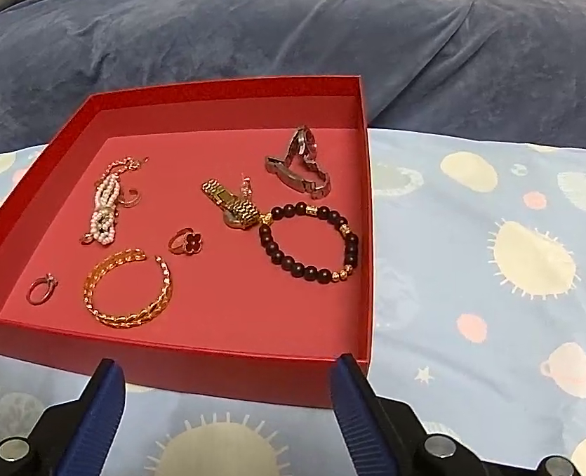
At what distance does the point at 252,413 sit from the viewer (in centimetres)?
19.6

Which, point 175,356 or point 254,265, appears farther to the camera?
point 254,265

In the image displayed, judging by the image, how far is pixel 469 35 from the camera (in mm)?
658

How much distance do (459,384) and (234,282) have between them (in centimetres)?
14.0

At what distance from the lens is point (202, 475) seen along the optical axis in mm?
176

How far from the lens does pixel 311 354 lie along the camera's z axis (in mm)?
216

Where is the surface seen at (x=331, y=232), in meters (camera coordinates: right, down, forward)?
(0.025, -0.004, 0.273)

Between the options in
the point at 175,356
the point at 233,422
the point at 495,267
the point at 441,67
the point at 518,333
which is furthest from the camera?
the point at 441,67

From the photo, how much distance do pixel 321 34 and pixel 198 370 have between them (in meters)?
0.649

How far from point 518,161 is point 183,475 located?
33.1 centimetres

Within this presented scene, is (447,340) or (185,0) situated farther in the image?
(185,0)

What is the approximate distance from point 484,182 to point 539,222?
0.054m

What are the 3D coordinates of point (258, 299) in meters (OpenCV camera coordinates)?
(-0.019, 0.035, 0.243)

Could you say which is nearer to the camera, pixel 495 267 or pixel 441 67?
pixel 495 267

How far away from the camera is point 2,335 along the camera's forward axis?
193 mm

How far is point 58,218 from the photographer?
304 mm

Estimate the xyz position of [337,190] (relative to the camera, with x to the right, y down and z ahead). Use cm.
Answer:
(3.1, -3.3, 29.9)

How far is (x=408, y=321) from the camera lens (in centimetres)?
22.9

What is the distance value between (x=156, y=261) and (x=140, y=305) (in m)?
0.033

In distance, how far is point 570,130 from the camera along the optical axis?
27.45 inches

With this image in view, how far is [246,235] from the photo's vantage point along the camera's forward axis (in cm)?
27.9

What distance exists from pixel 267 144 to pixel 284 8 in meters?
0.456

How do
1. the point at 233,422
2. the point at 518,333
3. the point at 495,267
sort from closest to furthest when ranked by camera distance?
the point at 233,422, the point at 518,333, the point at 495,267
